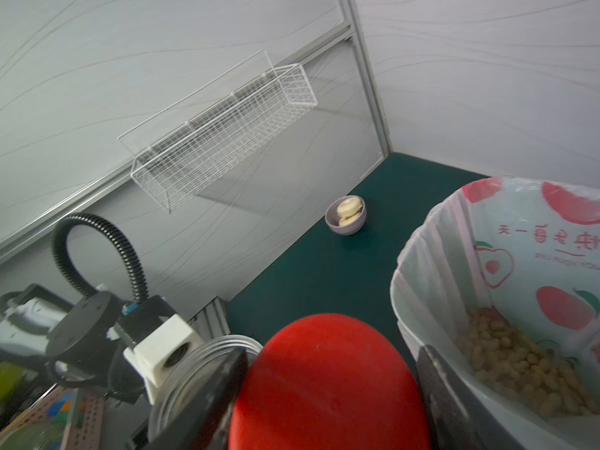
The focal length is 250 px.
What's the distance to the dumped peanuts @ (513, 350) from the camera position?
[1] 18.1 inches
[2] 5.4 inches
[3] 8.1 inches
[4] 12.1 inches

4

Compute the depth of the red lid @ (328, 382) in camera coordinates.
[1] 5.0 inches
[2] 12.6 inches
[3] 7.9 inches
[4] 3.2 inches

4

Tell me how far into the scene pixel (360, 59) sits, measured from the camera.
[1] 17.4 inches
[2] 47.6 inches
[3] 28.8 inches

3

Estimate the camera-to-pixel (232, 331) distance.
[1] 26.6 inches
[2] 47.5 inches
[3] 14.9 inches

1

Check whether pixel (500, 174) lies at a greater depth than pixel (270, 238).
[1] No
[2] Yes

1

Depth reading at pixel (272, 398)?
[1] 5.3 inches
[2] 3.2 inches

2

